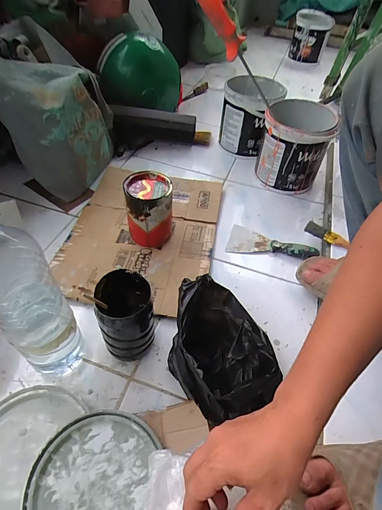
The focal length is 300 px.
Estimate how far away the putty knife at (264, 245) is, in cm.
69.9
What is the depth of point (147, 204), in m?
0.607
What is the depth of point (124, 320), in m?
0.443
